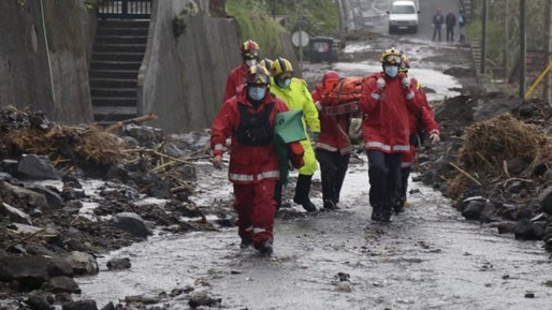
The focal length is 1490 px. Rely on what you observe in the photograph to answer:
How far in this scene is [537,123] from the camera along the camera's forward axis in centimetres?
2351

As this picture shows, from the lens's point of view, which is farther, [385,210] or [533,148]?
[533,148]

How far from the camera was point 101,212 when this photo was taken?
16.4m

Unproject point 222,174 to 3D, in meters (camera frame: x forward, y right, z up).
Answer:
(23.34, -0.83, -0.30)

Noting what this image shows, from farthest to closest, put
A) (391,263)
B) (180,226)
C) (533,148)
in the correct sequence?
(533,148) → (180,226) → (391,263)

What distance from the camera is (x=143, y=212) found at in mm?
16930

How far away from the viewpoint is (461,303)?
11.7 metres

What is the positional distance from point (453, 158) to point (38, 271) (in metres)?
11.6

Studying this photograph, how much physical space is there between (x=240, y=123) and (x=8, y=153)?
5.50 meters

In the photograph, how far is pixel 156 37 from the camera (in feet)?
105

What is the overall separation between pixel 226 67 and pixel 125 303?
97.5ft

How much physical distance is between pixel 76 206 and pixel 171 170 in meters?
4.56

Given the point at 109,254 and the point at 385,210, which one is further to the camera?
the point at 385,210

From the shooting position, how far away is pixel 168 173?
67.3ft

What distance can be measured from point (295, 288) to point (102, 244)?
3.09m

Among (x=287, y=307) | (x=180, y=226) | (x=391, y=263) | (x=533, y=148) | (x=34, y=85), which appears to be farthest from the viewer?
(x=34, y=85)

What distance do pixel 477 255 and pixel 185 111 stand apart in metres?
20.4

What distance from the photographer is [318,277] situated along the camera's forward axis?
12900mm

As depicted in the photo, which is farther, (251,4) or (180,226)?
(251,4)

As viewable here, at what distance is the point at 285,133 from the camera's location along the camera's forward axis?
1464 centimetres

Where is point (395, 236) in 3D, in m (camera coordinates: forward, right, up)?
(16.13, 1.29, -0.88)

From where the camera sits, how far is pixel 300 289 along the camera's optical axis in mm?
12257

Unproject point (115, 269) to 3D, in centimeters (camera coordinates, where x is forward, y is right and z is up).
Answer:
(1320, -142, -102)
